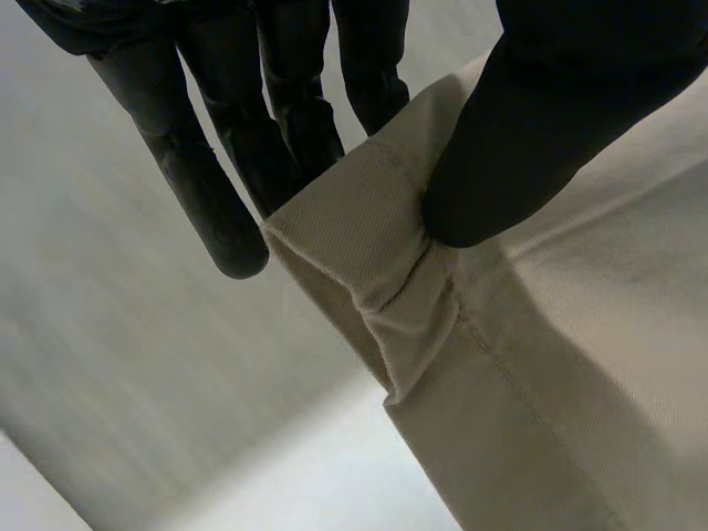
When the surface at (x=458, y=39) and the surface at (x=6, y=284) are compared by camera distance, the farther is the surface at (x=458, y=39).
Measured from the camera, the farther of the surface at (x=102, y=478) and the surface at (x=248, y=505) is the surface at (x=102, y=478).
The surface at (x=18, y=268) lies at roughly 561 millimeters from the camera.
